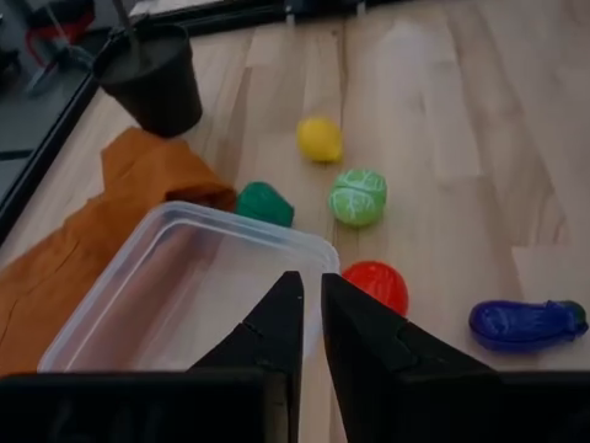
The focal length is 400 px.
Q: Not the pixel distance, the real one: how far is the spot at pixel (411, 53) from the spot at pixel (151, 334)? Use centimeters. Roughly is fine.
A: They're about 45 cm apart.
Q: Camera-to-spot at pixel (464, 228) range? Use centimeters. Roughly is fine.
A: Looks like 35 cm.
Q: How distant is the spot at pixel (273, 291) from the spot at pixel (343, 357)? Use centimeters. Roughly is fine.
A: It comes to 2 cm.
Q: Hey, which is nearer the camera, the spot at pixel (337, 185) or the spot at pixel (261, 149)?
A: Pretty sure it's the spot at pixel (337, 185).
Q: What depth would a depth sensor at the camera report for the spot at pixel (151, 334)? Use centimeters. Roughly is fine.
A: That's 33 cm.
Q: Report the point-to-point distance between the spot at pixel (261, 149) and the spot at pixel (337, 185). Use centimeters. Roughly is fine.
A: roughly 14 cm
Q: Depth of the spot at pixel (343, 357) from the viewer? Use centimeters. Roughly is fine.
A: The camera is 8 cm from the spot at pixel (343, 357).
